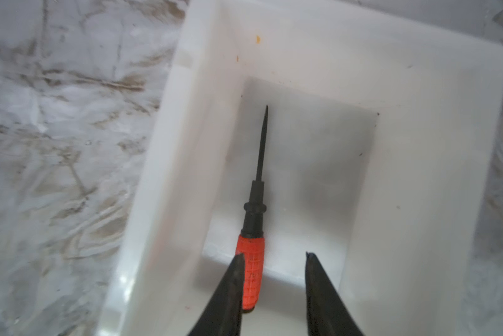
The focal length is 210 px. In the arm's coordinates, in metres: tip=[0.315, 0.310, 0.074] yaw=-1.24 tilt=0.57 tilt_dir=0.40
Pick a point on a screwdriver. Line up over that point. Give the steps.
Screwdriver: at (251, 240)
Spot straight below the gripper: (280, 231)
Error right in the image ≈ -0.017 m
Error up in the image ≈ -0.001 m
Image right, in the arm's axes = (cos(yaw), sin(yaw)) = (cos(-1.24), sin(-1.24)) = (0.325, -0.946)
Image up, in the arm's axes = (-sin(yaw), cos(yaw)) = (0.946, 0.325)
Move = error right × image right + error up × image up = -0.017 × (0.325, -0.946) + (-0.001) × (0.946, 0.325) = (-0.006, 0.016) m
Target = tip + move = (0.315, 0.310) + (-0.006, 0.016) = (0.309, 0.326) m
Distance to move = √((-0.006)² + 0.016²) = 0.017 m
Already lined up (within 0.02 m)? 0.017 < 0.02, so yes
